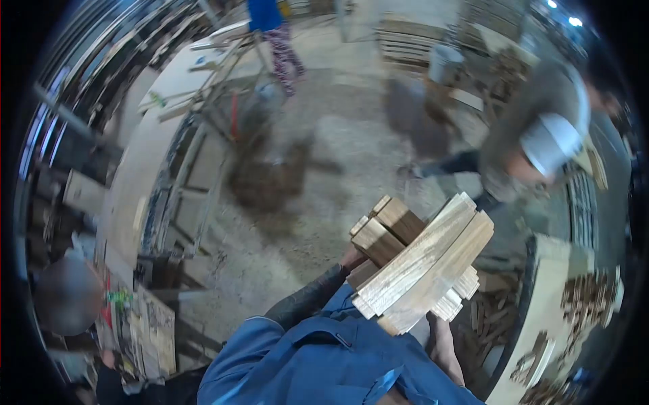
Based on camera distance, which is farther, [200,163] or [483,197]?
[200,163]

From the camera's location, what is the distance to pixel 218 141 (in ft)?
6.020

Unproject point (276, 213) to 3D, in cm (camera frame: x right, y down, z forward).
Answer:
(-43.7, 8.4, 167.6)

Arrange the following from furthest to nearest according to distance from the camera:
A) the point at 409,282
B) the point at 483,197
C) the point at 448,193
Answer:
the point at 448,193 > the point at 483,197 > the point at 409,282

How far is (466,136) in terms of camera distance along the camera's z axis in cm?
156.8

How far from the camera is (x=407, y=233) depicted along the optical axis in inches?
12.42

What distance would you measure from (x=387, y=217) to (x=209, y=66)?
6.244ft

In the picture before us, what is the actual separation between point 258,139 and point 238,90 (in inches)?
29.74

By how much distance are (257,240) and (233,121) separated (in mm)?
1301

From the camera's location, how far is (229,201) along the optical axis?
1759 millimetres

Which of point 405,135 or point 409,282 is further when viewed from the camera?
point 405,135

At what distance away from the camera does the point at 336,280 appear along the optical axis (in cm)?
42.5

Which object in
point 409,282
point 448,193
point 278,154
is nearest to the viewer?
point 409,282

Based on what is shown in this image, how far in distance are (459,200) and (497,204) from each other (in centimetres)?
83.9

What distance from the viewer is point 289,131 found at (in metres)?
1.986

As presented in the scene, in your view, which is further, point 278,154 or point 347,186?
point 278,154

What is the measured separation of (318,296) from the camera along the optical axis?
40.0 centimetres

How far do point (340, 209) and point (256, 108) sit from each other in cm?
147.7

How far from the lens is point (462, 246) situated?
0.841 ft

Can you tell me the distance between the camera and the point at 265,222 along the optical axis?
1.645m

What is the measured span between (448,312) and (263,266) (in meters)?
1.517

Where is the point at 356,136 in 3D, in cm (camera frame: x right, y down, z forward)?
(25.2, -63.3, 186.5)

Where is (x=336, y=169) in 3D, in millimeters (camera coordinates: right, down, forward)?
(60, -296, 1770)
